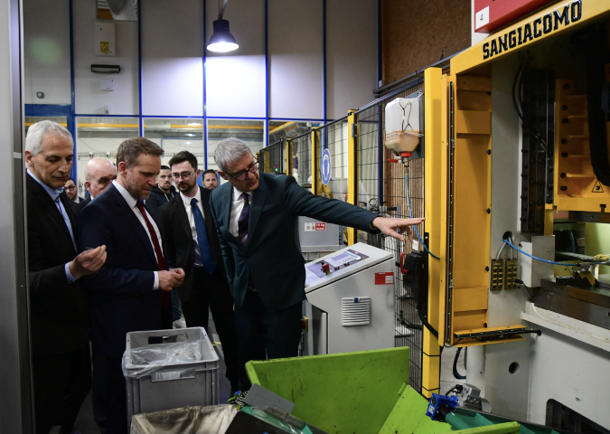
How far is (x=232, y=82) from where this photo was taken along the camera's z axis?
318 inches

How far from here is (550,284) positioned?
85.0 inches

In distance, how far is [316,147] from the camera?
4402 mm

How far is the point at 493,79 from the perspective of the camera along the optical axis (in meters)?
2.16

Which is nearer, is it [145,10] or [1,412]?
[1,412]

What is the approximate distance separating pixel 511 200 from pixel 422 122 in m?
0.60

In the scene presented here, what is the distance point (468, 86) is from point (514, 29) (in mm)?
451

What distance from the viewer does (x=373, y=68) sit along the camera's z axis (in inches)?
337

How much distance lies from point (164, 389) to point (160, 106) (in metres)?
7.01

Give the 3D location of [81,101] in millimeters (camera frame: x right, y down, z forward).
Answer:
(-3790, -1956, 7570)

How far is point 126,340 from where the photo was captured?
1.87m

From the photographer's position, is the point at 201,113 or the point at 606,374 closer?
the point at 606,374

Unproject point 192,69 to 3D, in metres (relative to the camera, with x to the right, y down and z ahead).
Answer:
(-2.01, -2.63, 7.93)

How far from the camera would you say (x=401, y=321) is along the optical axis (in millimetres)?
3326

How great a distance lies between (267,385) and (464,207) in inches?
49.0

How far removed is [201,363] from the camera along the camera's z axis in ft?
5.43

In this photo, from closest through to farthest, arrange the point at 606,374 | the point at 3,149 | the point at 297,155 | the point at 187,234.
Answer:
the point at 3,149 < the point at 606,374 < the point at 187,234 < the point at 297,155

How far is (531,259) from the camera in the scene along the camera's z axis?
2209 millimetres

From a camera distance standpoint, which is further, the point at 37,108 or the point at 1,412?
the point at 37,108

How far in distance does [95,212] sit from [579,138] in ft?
7.47

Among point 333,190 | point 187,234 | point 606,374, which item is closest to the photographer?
point 606,374

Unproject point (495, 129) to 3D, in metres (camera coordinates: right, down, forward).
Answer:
(0.94, -0.43, 2.20)

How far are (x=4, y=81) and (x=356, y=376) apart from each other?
172cm
